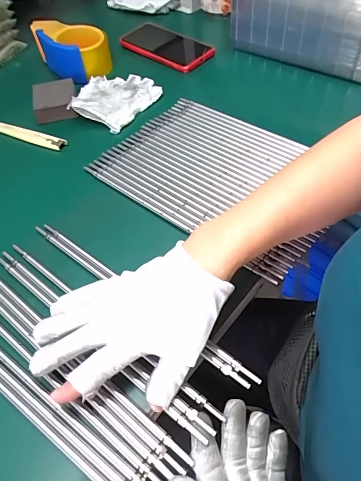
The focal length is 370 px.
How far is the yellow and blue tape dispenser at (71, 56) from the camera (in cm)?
60.8
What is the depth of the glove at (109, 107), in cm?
54.6
